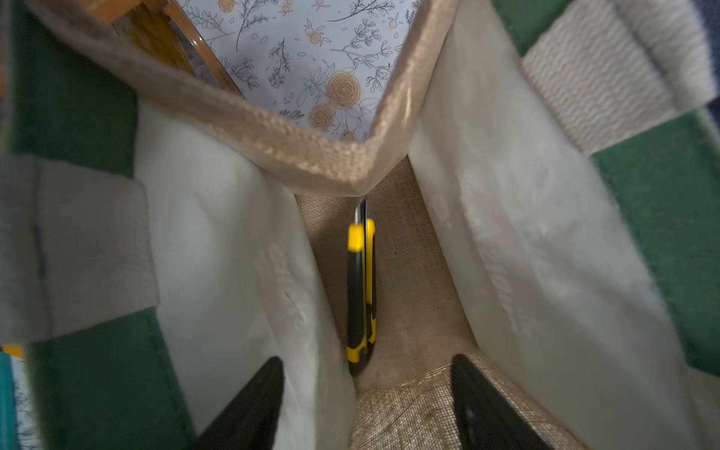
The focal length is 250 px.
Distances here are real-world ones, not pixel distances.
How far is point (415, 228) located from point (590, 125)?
21.7cm

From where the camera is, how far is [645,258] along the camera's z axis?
82mm

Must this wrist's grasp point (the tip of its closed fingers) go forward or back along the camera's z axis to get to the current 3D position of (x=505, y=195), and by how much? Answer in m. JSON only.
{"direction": "forward", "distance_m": 0.034}

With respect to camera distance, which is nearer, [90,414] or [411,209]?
[90,414]

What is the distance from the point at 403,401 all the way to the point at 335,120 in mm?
289

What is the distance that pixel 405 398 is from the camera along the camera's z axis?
254 millimetres

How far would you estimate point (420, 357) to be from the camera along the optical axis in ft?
0.943

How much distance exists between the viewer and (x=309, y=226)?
0.934 feet

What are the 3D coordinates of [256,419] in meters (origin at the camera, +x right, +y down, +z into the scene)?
(-0.031, 0.053, 0.073)

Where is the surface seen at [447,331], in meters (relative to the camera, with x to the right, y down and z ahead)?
(0.096, 0.116, 0.290)

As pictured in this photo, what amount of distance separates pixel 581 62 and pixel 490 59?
0.114 feet

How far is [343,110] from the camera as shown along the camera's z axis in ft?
0.967

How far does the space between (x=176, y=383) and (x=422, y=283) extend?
247 millimetres

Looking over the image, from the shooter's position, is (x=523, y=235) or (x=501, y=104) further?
(x=523, y=235)

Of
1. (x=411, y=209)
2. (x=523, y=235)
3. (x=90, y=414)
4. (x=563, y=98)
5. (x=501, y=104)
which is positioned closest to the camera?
(x=90, y=414)

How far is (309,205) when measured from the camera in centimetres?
28.6

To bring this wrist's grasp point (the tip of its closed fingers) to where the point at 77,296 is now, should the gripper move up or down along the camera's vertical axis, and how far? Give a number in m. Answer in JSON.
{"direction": "up", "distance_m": 0.034}

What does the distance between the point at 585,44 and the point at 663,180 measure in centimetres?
4.2

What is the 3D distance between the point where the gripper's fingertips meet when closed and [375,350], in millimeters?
207

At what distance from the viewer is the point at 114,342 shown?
0.213 ft

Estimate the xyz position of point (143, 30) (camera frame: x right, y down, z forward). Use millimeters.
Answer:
(-197, -161, 225)

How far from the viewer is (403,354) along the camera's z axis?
11.27 inches

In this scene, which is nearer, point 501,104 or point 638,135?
point 638,135

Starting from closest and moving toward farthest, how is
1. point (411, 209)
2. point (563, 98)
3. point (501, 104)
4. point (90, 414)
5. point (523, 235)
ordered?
point (90, 414) → point (563, 98) → point (501, 104) → point (523, 235) → point (411, 209)

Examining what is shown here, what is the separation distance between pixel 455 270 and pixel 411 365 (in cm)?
11.4

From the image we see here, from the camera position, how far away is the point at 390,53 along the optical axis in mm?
302

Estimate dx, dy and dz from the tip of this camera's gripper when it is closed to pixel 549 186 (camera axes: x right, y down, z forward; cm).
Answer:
(7.5, -6.4, 0.7)
